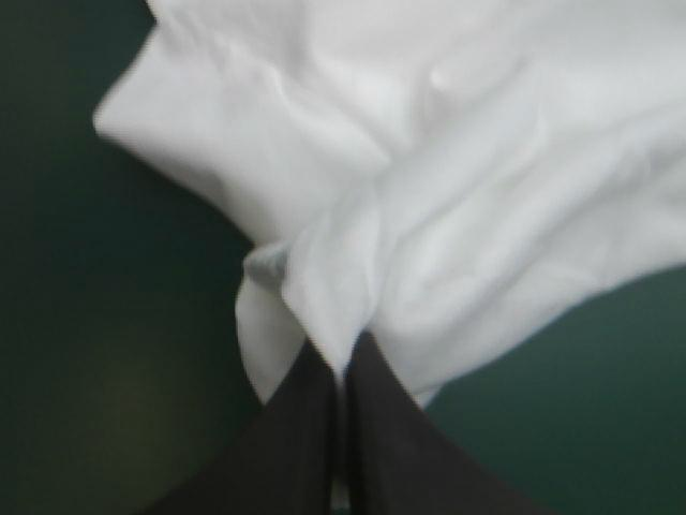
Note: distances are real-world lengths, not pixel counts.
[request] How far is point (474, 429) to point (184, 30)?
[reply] About 19.7 centimeters.
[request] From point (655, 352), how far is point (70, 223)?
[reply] About 24.4 centimeters.
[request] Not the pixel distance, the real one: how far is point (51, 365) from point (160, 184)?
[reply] About 8.6 centimeters.
